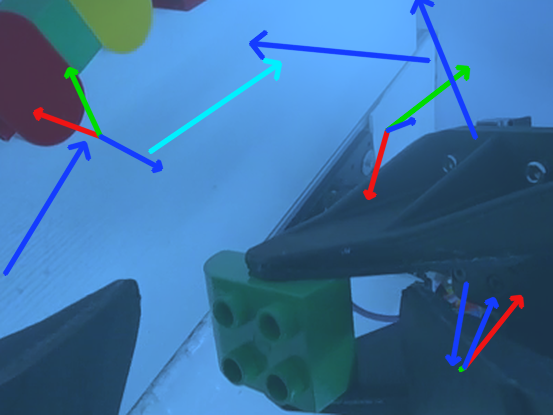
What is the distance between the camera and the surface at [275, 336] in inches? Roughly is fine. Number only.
5
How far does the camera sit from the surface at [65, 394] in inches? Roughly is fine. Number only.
4
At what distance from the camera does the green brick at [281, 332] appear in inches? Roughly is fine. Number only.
5
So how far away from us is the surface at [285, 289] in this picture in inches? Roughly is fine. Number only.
5
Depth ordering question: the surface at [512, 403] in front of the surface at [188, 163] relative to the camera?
Yes
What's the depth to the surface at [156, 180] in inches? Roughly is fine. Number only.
14
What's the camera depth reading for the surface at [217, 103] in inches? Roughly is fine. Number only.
15
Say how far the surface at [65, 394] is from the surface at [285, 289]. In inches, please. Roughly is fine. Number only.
2
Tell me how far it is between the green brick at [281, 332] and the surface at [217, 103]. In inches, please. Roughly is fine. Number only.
11
